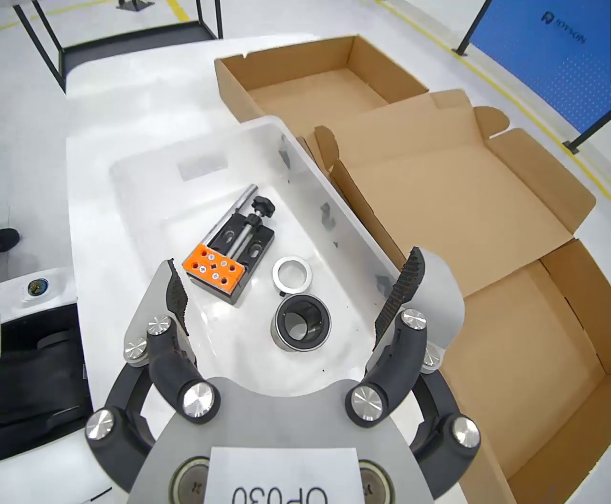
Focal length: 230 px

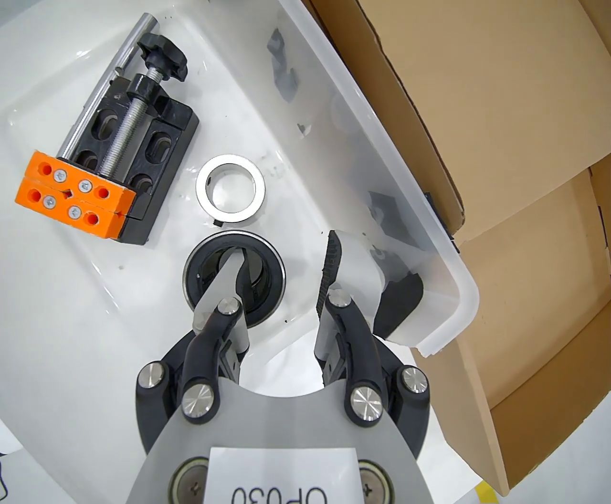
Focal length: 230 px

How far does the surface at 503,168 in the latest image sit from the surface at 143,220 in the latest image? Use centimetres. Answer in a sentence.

distance from the surface at 143,220 in the latest image to the surface at 503,168 in the latest image is roughly 25.2cm

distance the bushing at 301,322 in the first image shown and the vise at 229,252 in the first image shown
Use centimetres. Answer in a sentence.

Taking depth into account, the bushing at 301,322 in the first image shown and the vise at 229,252 in the first image shown are 11.7cm apart.

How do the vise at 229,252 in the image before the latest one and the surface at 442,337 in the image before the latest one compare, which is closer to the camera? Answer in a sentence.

When the vise at 229,252 in the image before the latest one and the surface at 442,337 in the image before the latest one are compared by distance to the camera, the closer is the surface at 442,337 in the image before the latest one.

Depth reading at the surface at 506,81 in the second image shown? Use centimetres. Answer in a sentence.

From where the picture was taken, the surface at 506,81 in the second image shown is about 15.3cm away.

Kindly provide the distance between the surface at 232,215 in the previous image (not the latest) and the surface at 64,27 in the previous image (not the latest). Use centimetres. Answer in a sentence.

The segment joining the surface at 232,215 in the previous image (not the latest) and the surface at 64,27 in the previous image (not the latest) has a length of 306.1cm.

